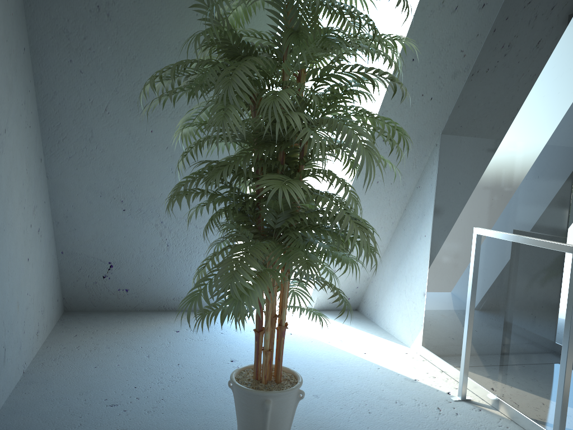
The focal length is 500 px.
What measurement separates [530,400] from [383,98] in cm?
166

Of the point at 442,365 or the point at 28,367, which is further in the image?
the point at 442,365

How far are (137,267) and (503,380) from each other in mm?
2289

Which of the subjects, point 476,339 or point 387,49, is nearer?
point 387,49

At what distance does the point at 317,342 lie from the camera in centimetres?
320

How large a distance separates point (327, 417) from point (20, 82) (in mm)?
1981

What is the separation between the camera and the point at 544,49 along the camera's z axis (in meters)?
2.20

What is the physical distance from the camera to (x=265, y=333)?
1.87m

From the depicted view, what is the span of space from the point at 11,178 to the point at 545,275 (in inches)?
90.7

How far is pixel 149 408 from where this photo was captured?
2.17m

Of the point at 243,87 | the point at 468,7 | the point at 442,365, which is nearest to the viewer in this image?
the point at 243,87

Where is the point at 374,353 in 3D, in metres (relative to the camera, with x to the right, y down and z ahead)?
(0.54, 0.85, 3.06)

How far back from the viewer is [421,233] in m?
3.14

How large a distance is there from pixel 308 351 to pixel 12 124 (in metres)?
1.99

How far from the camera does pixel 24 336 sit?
2431 millimetres

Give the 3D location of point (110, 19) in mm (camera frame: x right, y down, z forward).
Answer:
(-794, -883, 2240)

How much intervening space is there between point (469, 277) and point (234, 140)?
139 cm

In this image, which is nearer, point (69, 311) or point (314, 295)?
point (69, 311)

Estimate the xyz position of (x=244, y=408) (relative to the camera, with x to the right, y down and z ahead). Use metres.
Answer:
(-0.16, 0.72, 1.86)

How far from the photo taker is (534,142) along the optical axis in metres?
2.23

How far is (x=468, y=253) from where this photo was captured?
2661mm

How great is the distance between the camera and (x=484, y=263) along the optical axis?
99.5 inches

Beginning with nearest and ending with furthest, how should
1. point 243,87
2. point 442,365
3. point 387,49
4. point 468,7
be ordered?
point 243,87 < point 387,49 < point 468,7 < point 442,365
